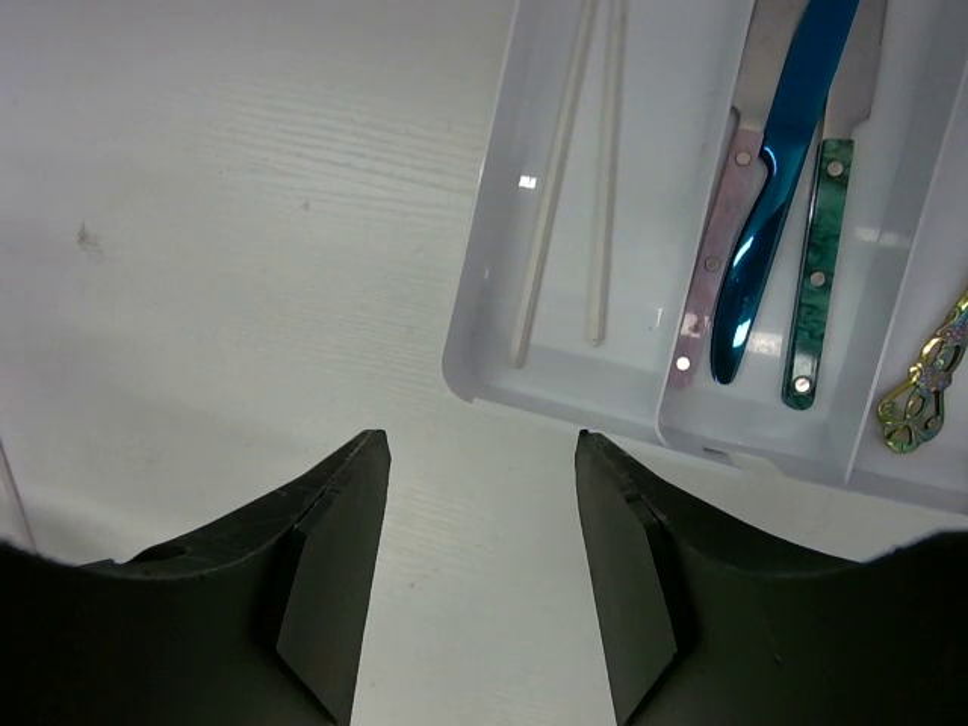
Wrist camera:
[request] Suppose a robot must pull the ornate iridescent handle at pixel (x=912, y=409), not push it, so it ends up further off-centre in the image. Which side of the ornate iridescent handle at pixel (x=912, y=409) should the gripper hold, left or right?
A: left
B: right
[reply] B
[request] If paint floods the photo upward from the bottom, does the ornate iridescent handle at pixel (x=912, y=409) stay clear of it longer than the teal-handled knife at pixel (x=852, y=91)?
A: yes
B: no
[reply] B
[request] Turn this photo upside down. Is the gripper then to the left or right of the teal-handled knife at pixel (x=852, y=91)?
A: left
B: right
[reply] B
